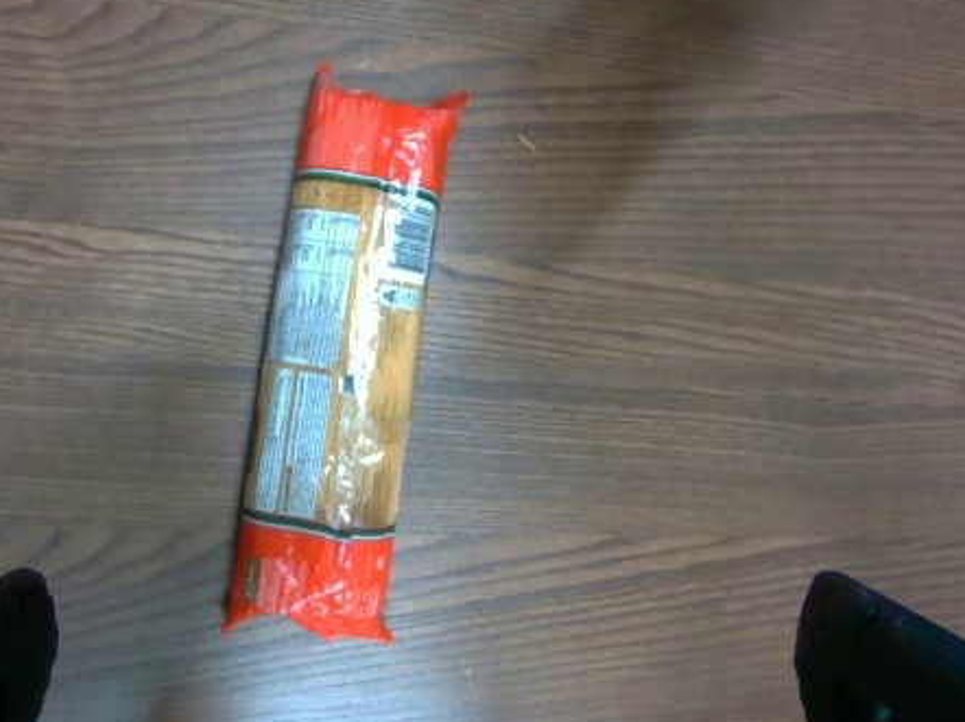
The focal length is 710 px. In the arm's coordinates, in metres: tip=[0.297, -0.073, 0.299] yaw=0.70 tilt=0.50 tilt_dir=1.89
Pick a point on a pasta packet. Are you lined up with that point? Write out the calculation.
Pasta packet: at (313, 566)
Going straight down, the gripper lands at: (305, 432)
Offset right in the image ≈ 0.004 m
Offset up in the image ≈ -0.068 m
Image right, in the arm's axes = (cos(yaw), sin(yaw)) = (cos(0.70), sin(0.70)) = (0.765, 0.644)
Image up, in the arm's axes = (-sin(yaw), cos(yaw)) = (-0.644, 0.765)
Move = offset right * image right + offset up * image up = 0.004 * (0.765, 0.644) + (-0.068) * (-0.644, 0.765) = (0.047, -0.049) m
New position = tip + move = (0.297, -0.073) + (0.047, -0.049) = (0.344, -0.122) m
Length of the move = sqrt(0.047^2 + (-0.049)^2) = 0.068 m
Lined up (within 0.02 m)? 0.068 >= 0.02, so no
